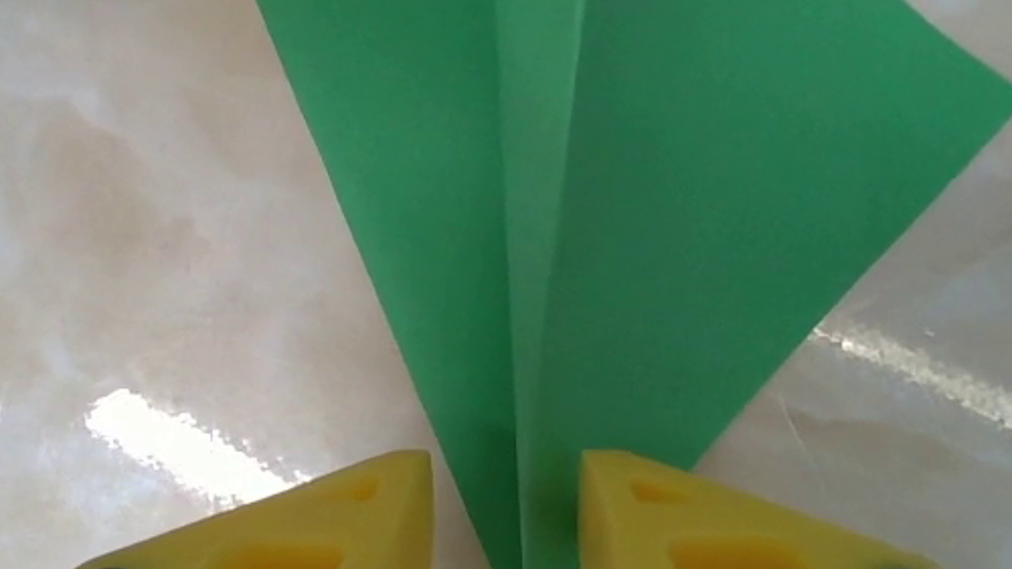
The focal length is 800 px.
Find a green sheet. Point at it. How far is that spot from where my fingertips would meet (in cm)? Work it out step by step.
Where the fingertips would meet: pixel (508, 487), depth ≈ 9.3 cm
Green sheet: pixel (626, 116), depth ≈ 9.9 cm
Ahead = object depth - fingertip depth = 9.9 - 9.3 = 0.6 cm
Right of the fingertips ≈ 1.5 cm
Down from the fingertips ≈ -4.4 cm
Distance = sqrt(ahead^2 + right^2 + down^2) = sqrt(0.6^2 + 1.5^2 + (-4.4)^2) = 4.7 cm
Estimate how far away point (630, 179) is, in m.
0.099
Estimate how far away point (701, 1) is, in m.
0.098
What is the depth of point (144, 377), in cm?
11.3
